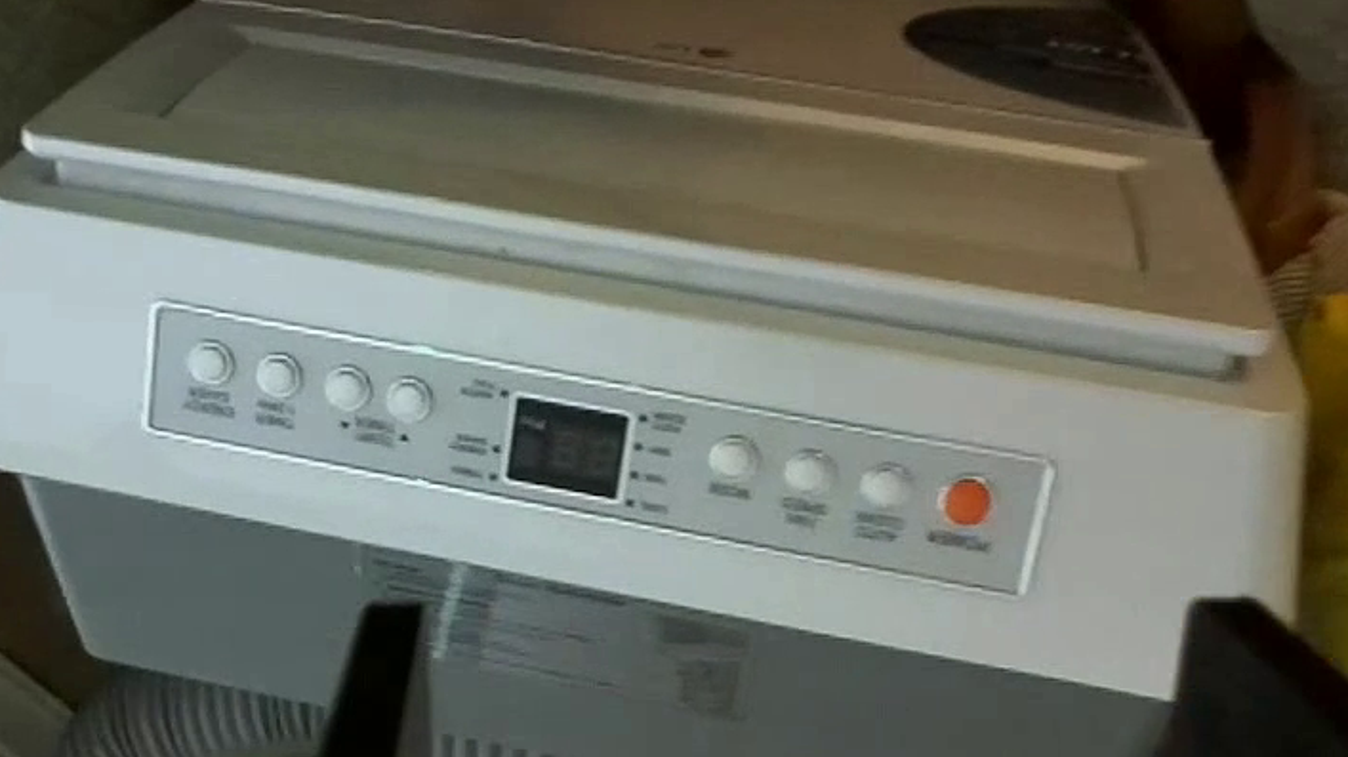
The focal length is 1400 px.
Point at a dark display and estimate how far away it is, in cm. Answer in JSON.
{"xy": [567, 449], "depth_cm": 48.3}
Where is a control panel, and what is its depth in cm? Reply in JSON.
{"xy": [685, 470], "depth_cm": 47.8}
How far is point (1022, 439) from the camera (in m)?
0.452
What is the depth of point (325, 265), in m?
0.478
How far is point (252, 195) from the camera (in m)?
0.487
